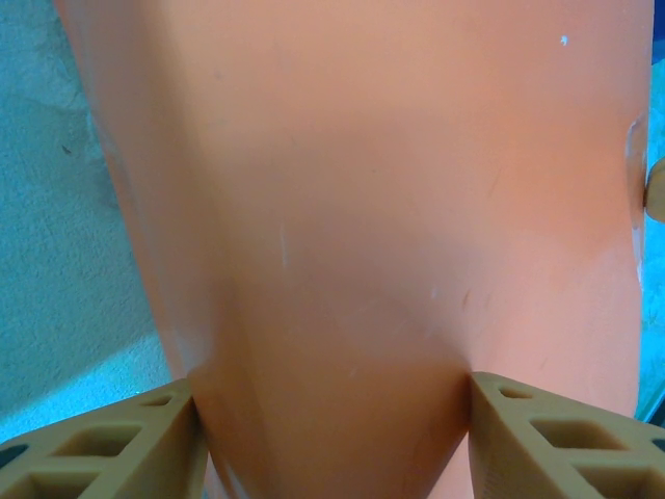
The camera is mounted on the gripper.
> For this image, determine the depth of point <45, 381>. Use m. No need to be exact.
0.10 meters.
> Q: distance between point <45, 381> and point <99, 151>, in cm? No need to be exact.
6 centimeters.
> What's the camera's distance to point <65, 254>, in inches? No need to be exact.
4 inches.
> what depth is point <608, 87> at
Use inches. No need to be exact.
4 inches.
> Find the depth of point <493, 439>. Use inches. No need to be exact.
3 inches.
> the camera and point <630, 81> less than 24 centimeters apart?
Yes.
